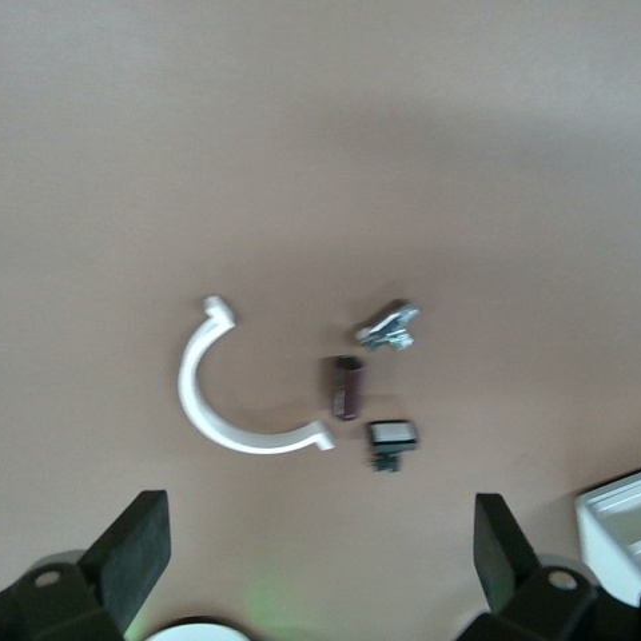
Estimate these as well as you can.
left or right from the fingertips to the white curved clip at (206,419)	left
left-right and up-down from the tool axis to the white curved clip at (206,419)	left: 5.4 in, then down: 2.4 in
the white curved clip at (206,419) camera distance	20.3 in
